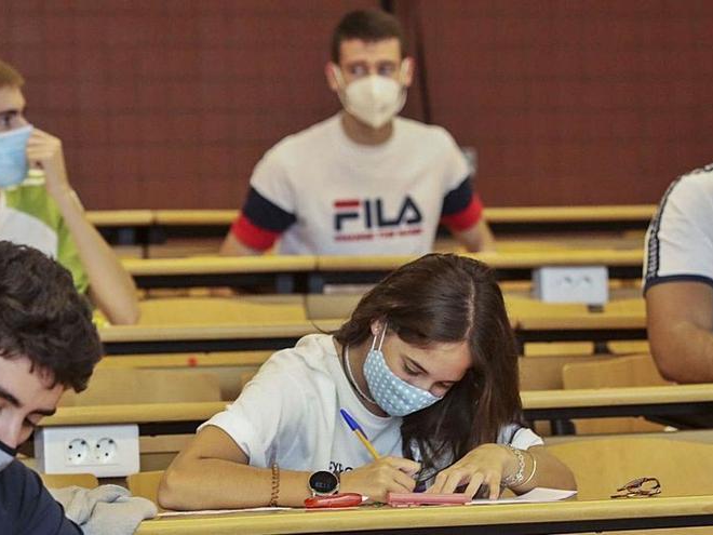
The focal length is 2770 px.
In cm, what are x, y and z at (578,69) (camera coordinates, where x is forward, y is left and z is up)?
(1253, -100, 89)

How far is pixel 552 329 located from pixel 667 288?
1.95 ft

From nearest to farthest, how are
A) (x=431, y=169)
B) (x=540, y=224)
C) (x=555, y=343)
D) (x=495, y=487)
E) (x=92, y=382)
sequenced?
(x=495, y=487) < (x=92, y=382) < (x=555, y=343) < (x=431, y=169) < (x=540, y=224)

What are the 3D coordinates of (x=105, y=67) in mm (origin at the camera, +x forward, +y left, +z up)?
(11871, 1078, 858)

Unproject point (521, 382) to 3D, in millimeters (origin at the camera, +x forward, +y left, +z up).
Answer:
(6782, -403, -280)

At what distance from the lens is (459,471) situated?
4.66 m

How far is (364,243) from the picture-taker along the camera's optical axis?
31.3ft

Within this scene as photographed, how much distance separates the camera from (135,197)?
11954 millimetres

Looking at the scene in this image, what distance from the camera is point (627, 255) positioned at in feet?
28.5

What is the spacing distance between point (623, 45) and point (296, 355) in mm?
7506

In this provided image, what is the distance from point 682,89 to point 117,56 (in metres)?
2.60

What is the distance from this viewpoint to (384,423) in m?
5.23

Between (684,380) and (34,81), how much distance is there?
18.8 ft

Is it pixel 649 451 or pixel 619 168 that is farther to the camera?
pixel 619 168

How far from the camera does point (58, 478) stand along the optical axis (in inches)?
201

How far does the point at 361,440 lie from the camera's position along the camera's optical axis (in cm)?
515

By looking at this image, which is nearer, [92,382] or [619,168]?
[92,382]

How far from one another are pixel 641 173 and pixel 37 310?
918cm

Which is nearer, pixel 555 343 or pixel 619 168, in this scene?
pixel 555 343

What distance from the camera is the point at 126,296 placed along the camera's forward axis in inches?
300

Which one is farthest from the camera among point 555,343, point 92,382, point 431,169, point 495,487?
point 431,169

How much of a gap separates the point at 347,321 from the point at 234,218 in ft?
17.0

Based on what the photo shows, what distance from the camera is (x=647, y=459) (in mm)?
5449
